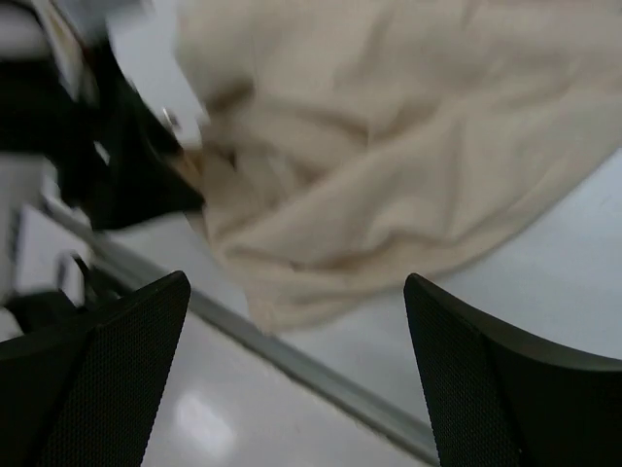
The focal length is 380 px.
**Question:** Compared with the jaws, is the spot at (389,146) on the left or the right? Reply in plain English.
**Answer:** To bring the tool in line with the spot at (389,146), nudge it right.

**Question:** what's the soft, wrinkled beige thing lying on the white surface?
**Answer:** a piece of cloth or clothing

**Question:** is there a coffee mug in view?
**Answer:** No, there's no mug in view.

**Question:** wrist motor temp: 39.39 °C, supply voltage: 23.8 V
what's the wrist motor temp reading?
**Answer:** 39.39 °C

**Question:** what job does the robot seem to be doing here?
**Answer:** handling fabric, maybe folding it

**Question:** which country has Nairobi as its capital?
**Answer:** Kenya

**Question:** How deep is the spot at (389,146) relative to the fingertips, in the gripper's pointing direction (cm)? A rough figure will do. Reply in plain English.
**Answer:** The axial distance from the jaws to the spot at (389,146) is 16 cm.

